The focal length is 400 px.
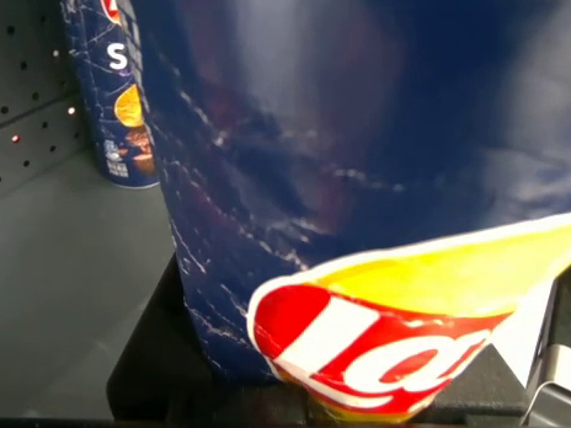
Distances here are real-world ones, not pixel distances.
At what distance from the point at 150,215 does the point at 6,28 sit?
0.157 meters

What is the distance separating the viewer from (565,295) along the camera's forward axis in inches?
19.45

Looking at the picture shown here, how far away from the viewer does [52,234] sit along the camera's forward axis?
0.285 metres

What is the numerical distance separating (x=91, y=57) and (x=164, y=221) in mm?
127

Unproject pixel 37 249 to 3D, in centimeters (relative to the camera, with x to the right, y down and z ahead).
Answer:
(-17.7, 2.5, 27.5)

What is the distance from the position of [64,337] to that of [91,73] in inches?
6.67

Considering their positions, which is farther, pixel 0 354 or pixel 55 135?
pixel 55 135

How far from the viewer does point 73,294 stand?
259mm

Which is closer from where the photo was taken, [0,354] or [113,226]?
[0,354]

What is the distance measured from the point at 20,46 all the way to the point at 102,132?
0.249ft

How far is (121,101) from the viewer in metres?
0.268

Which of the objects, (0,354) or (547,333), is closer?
(0,354)

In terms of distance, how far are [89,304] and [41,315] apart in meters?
0.029

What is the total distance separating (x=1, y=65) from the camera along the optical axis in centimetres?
25.7

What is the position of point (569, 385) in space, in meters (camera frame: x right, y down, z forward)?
(0.279, 0.170, 0.412)

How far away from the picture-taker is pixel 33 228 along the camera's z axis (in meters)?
0.286

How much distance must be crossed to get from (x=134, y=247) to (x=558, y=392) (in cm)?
42.8

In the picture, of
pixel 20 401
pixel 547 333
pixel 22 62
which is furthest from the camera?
pixel 547 333

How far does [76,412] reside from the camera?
0.213 m

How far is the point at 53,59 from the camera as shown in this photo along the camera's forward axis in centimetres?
28.7

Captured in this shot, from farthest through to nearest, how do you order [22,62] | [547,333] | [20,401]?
1. [547,333]
2. [22,62]
3. [20,401]

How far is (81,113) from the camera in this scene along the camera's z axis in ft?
1.091

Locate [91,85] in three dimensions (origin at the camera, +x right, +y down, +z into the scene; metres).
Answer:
(-0.130, -0.086, 0.261)
